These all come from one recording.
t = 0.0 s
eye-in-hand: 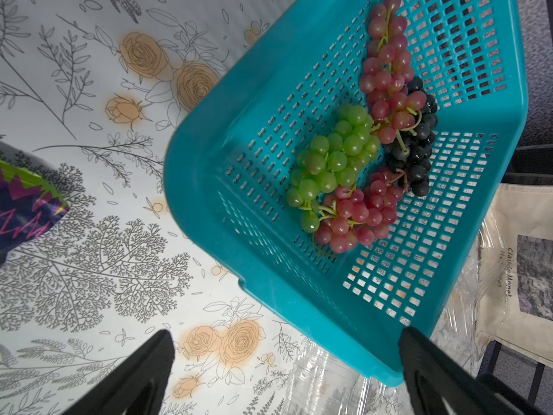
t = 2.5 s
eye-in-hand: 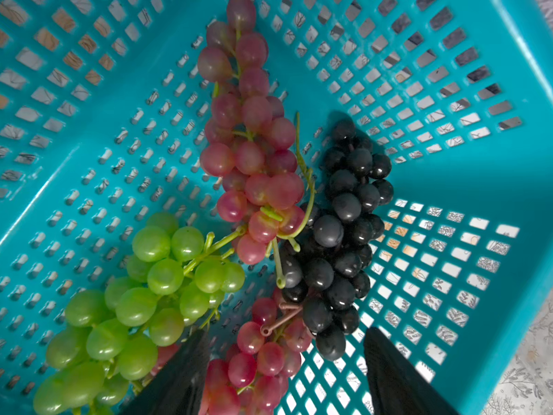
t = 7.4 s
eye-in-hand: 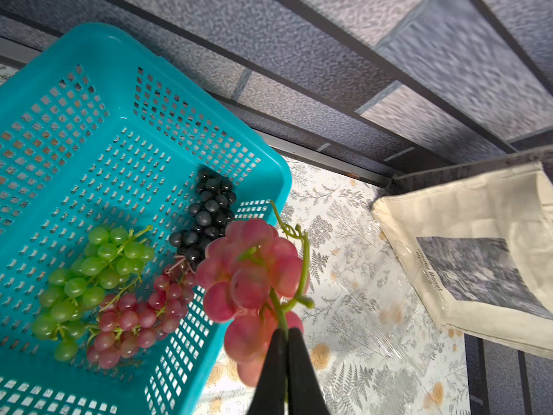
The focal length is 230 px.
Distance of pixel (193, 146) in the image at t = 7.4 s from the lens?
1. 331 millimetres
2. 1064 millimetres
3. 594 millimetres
1
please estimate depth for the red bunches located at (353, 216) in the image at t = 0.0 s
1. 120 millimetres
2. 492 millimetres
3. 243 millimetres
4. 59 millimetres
3
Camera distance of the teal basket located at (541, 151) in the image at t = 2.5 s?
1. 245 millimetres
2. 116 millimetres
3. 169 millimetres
2
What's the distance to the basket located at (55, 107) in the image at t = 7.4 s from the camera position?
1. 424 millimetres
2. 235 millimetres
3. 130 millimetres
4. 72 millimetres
2
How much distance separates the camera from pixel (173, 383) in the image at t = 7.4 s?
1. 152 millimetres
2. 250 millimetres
2
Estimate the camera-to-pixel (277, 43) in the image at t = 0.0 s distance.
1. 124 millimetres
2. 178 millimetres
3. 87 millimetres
1
